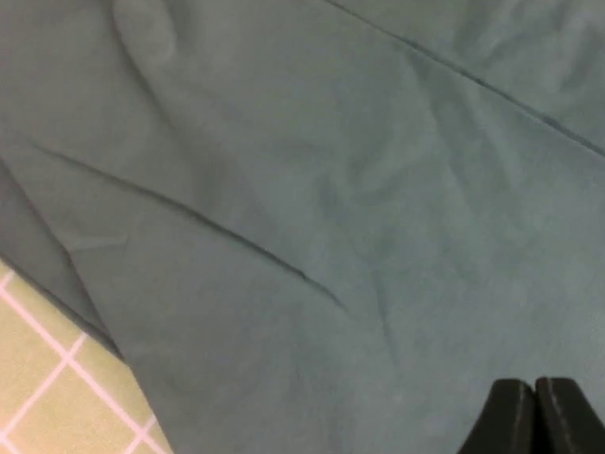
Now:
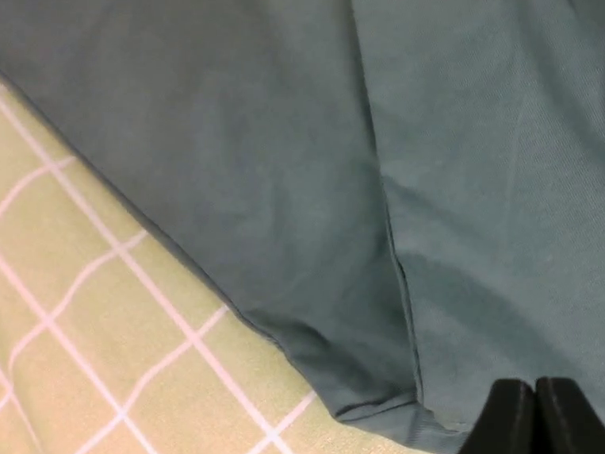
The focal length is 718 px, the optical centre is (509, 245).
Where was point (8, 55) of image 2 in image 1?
out of view
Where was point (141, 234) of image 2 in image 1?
[80, 338]
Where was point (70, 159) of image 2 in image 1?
[7, 272]
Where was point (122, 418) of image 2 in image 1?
out of view
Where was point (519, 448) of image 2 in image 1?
on the gripper
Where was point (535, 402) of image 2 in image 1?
on the gripper
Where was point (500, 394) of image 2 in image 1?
on the gripper
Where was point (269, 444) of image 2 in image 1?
out of view
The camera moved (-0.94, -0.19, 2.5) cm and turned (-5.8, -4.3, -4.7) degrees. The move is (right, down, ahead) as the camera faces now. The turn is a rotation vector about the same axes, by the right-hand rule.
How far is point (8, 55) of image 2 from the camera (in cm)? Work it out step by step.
In image 1: out of view, so can't triangulate
Depth ≈ 31.1 cm
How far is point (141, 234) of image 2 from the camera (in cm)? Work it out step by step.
In image 1: (80, 338)
Lens distortion: small
Without the rotation = (80, 338) rotated by (5.8, 4.3, 4.7) degrees = (149, 231)
Disparity in x = 149 - 141 = 8 px, too small to triangulate
Depth ≈ 28.2 cm
